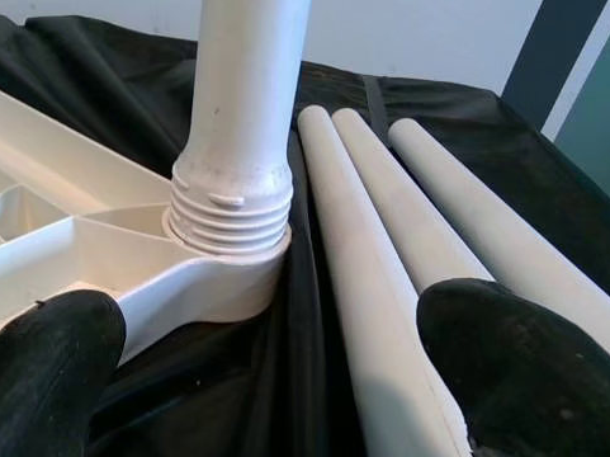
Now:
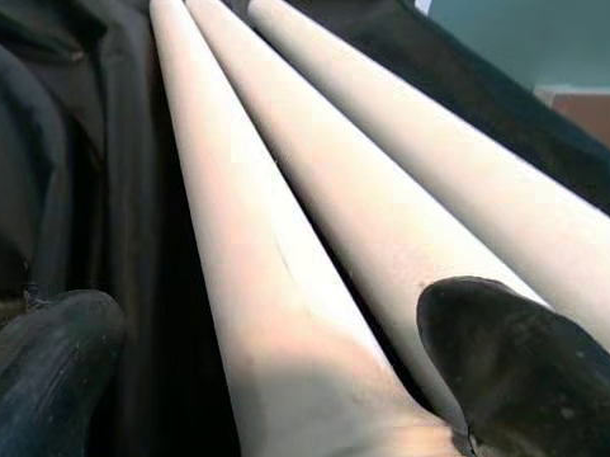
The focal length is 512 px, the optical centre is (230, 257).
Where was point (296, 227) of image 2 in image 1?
hidden
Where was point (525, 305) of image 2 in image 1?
on the gripper
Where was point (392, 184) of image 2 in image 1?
hidden
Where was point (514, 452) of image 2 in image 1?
on the gripper
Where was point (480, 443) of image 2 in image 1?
on the gripper
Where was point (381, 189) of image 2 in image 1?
hidden
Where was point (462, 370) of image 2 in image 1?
on the gripper
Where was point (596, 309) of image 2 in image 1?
out of view
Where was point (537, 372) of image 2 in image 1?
on the gripper
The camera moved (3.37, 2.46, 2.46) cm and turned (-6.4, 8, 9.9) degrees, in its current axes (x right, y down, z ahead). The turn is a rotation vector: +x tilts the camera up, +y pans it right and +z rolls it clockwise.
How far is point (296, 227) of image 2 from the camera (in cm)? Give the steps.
Match in image 1: hidden, so can't triangulate
Depth by eye: about 14.2 cm
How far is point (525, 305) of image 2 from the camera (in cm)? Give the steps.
Match in image 1: it moves with the camera, so can't triangulate
Depth by eye: about 7.6 cm
